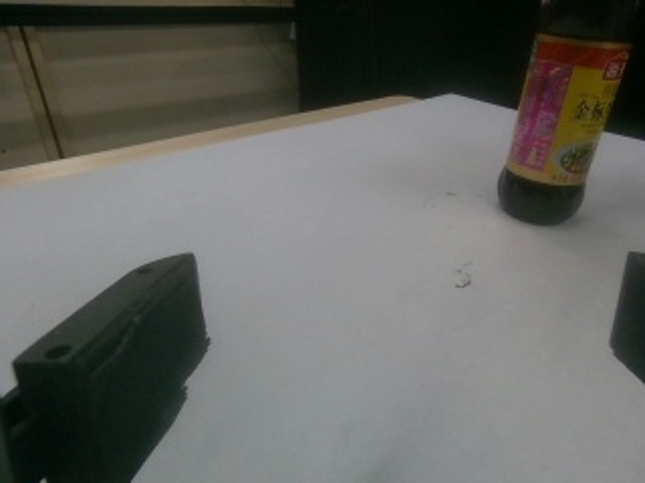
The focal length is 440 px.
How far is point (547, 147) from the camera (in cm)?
30.9
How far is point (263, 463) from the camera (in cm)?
16.2
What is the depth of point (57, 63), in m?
1.236
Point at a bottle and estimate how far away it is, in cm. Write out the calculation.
Location: (559, 129)
Endpoints: (521, 98), (608, 118)
Apparent span = √((608 - 521)² + (118 - 98)²) = 89 px
Actual span ≈ 5.9 cm
Depth = focal length · actual span / apparent span = 440 · 5.9 / 89 = 29.2 cm
